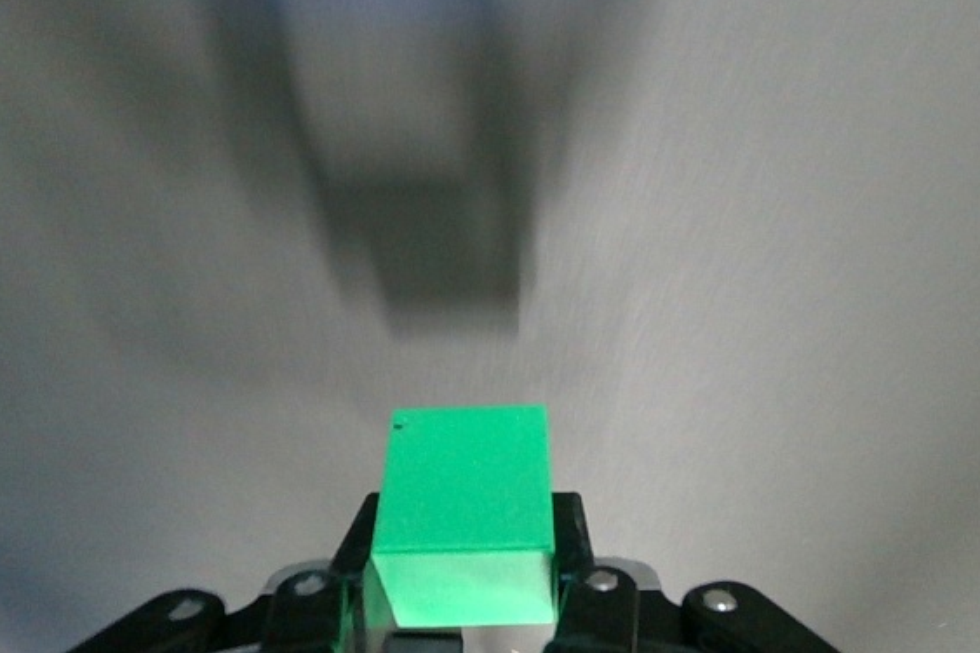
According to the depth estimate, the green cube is 13 cm from the camera.
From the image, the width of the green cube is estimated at 3 cm.
